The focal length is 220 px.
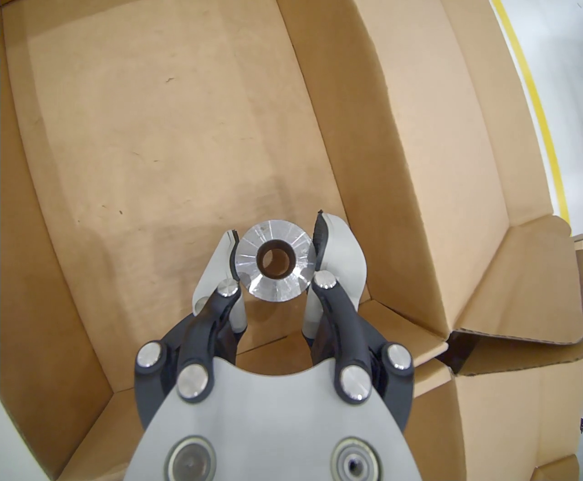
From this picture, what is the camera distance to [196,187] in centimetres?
15.2

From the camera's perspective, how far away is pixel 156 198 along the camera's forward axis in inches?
5.82

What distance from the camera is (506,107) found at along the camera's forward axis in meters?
0.212

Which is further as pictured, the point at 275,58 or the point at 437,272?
the point at 275,58

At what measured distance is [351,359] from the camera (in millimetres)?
62

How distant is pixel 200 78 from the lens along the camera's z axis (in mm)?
150

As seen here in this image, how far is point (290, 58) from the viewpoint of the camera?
0.159 meters

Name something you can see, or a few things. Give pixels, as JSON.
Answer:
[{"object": "silver metal ring", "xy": [275, 265]}]

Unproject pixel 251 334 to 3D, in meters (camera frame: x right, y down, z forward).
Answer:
(-0.025, 0.076, 0.158)

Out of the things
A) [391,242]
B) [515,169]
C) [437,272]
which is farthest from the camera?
[515,169]

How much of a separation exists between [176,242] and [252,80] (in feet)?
0.423

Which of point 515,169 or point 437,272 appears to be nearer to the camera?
point 437,272

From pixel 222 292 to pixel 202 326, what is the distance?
17 millimetres

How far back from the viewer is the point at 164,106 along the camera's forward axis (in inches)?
5.79

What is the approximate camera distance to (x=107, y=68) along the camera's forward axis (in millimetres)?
140

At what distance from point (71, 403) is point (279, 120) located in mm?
220

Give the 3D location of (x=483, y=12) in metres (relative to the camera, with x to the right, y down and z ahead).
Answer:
(0.220, -0.241, 0.203)

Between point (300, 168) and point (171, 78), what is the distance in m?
0.110
